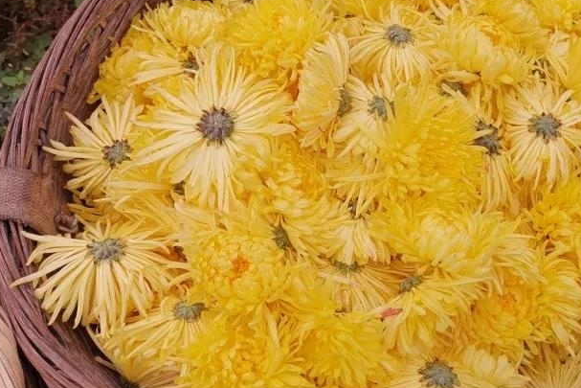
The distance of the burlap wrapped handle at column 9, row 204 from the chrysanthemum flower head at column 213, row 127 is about 0.142 meters.
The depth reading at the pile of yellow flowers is 0.610 meters.
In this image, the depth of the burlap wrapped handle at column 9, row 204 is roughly 0.614 meters.
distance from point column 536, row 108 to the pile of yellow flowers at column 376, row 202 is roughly 0.124 meters
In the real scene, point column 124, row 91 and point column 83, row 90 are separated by 0.038 meters, point to point.
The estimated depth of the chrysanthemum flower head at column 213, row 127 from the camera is 0.579 meters.
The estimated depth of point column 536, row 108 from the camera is 0.646 meters.
